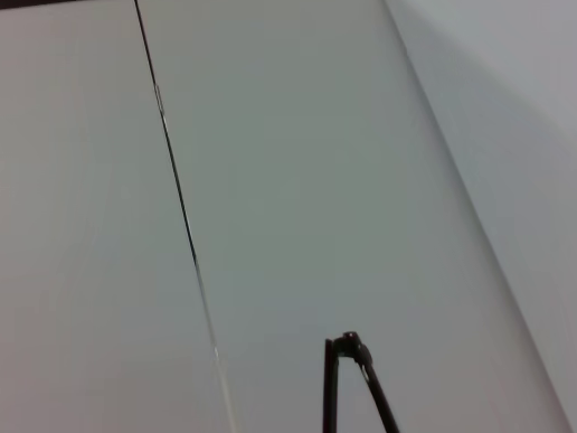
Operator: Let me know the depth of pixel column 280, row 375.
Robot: Along the camera's viewing axis, pixel column 280, row 375 is 0.668 m out.
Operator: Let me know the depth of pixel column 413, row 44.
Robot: Along the camera's viewing axis, pixel column 413, row 44 is 0.806 m out.
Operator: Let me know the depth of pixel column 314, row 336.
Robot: Along the camera's viewing axis, pixel column 314, row 336 is 0.686 m out.
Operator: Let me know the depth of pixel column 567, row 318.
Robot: Along the camera's viewing axis, pixel column 567, row 318 is 0.648 m out.
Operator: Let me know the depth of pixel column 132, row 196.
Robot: Along the camera's viewing axis, pixel column 132, row 196 is 0.727 m out.
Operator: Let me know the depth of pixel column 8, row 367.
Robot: Along the camera's viewing axis, pixel column 8, row 367 is 0.643 m out.
